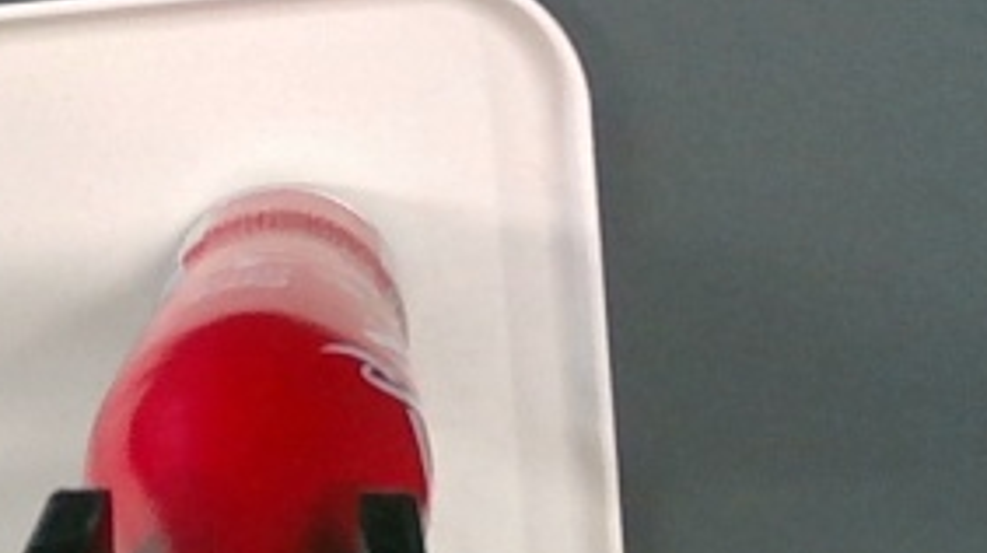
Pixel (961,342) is 0.000 m above the table.
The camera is 0.305 m above the table.
